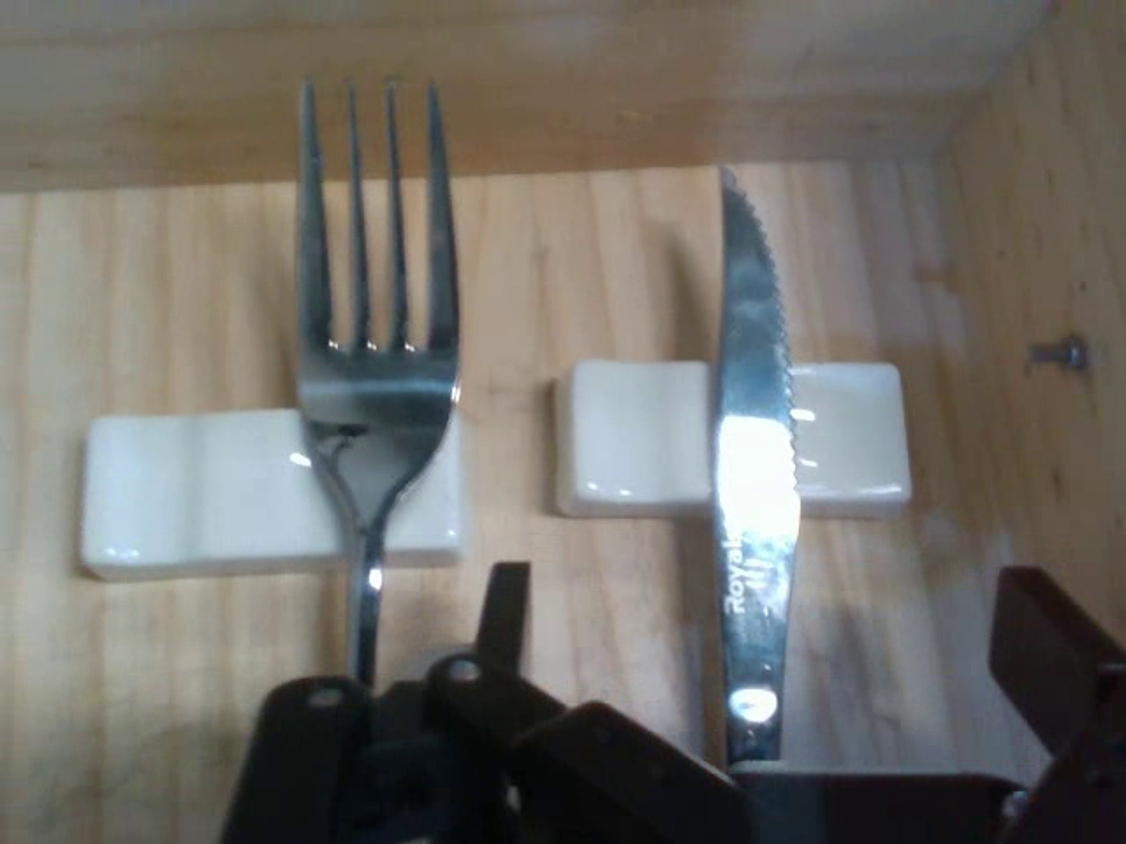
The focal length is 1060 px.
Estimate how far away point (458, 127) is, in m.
0.23
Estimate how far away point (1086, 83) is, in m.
0.20
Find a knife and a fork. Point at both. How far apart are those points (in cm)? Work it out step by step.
Knife: at (759, 440), depth: about 21.9 cm
Fork: at (373, 352), depth: about 21.0 cm
Offset in the image plane: about 8.0 cm
Depth offset = 21.9 - 21.0 = 0.9 cm
Distance = sqrt(offset in the image plane^2 + depth offset^2) = sqrt(8.0^2 + 0.9^2) = 8.1 cm
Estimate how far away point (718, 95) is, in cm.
22.9
